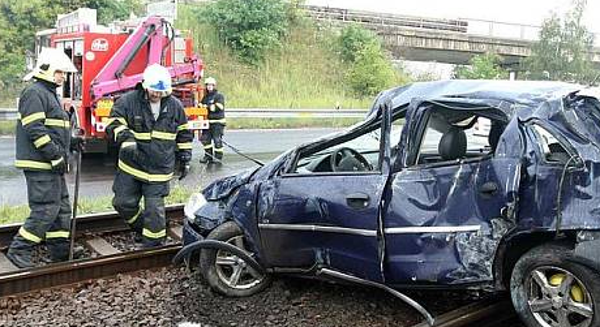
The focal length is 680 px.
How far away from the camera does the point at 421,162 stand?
4549mm

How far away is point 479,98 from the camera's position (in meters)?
4.41

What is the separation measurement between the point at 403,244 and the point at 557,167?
1110mm

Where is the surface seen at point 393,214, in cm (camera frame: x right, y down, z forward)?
(61, 33, 442)

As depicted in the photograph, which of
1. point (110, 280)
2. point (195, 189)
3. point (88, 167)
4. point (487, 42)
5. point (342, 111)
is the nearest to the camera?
point (110, 280)

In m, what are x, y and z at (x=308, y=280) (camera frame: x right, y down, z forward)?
(0.07, 0.96, 5.58)

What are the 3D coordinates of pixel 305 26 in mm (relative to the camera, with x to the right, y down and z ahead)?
(329, -6263, 32077)

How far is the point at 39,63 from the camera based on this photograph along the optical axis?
6.48 metres

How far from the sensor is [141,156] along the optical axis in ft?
21.6

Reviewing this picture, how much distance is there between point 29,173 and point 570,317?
4771 mm

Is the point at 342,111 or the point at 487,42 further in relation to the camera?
the point at 487,42

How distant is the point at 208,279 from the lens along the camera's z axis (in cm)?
543

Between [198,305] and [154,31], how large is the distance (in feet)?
29.5

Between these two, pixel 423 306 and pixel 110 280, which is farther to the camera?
pixel 110 280

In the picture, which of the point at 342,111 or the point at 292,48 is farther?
the point at 292,48

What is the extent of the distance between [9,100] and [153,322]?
21.5 m

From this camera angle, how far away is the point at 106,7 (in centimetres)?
2766

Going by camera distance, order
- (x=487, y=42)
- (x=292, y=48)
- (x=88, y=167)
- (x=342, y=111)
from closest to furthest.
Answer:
(x=88, y=167), (x=342, y=111), (x=292, y=48), (x=487, y=42)

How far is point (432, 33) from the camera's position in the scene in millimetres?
36625

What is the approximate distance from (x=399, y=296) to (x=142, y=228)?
329 centimetres

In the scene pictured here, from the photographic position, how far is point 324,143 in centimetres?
510

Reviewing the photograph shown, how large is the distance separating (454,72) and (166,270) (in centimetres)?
3439

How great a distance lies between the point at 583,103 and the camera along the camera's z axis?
4113 mm
